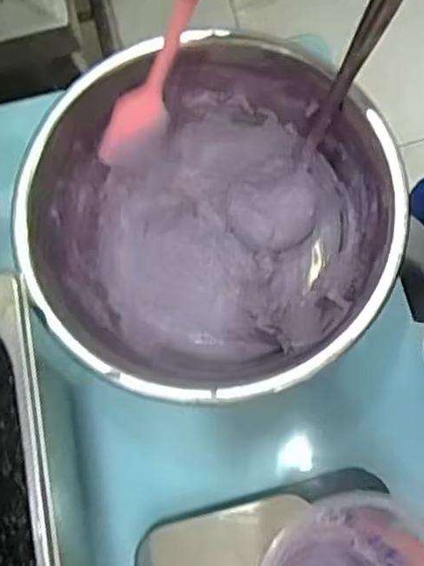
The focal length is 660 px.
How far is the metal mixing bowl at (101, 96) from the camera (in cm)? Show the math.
Edge pixels: (12, 217), (409, 217)
Physical size ≈ 30.8 cm
Size in pixels = 409 − 12 = 397 px
Distance = focal length × physical size ÷ size in pixels = 660 × 30.8 ÷ 397 = 51.2 cm
